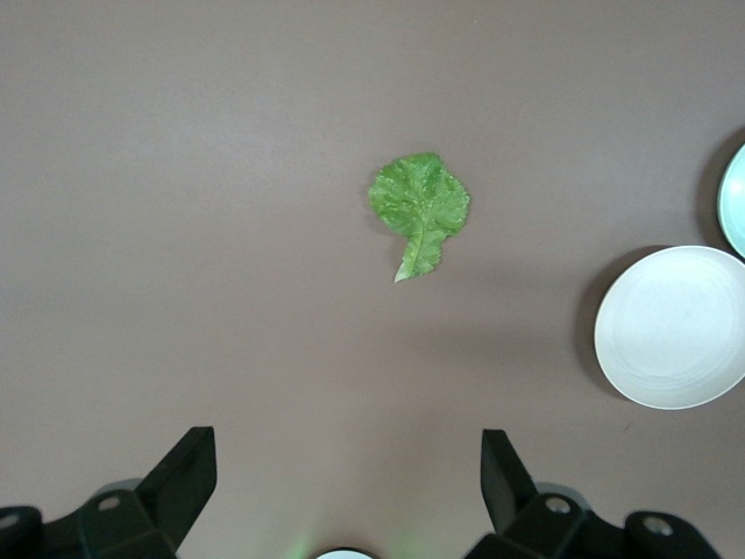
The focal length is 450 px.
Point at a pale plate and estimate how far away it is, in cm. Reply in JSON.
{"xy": [671, 317], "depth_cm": 60.7}
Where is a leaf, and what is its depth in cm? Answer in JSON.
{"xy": [417, 198], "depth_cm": 58.5}
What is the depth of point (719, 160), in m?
0.58
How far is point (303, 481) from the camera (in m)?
0.68
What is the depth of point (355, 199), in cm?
60.0
